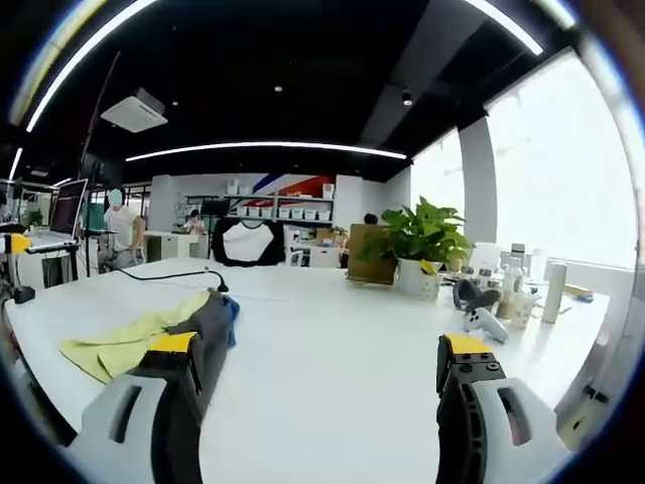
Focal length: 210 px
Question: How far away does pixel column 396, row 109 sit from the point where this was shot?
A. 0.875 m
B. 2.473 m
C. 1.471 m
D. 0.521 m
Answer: B.

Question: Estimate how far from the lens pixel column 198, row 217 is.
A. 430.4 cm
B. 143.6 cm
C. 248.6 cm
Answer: A.

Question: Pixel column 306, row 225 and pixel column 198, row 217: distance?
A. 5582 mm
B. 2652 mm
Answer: B.

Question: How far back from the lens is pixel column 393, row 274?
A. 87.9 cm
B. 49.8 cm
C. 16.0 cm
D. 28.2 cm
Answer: A.

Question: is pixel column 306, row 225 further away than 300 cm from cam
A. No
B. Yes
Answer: B.

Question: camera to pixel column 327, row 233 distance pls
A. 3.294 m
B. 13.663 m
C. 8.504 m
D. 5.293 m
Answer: A.

